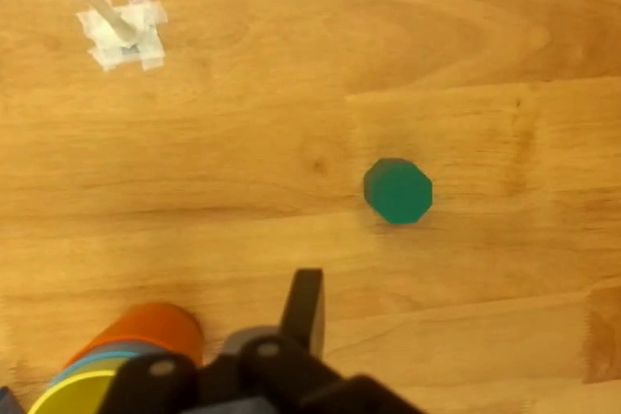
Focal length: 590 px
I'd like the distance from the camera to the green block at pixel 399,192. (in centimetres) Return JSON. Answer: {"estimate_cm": 36.1}
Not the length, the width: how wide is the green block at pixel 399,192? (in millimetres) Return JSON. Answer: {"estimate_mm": 45}
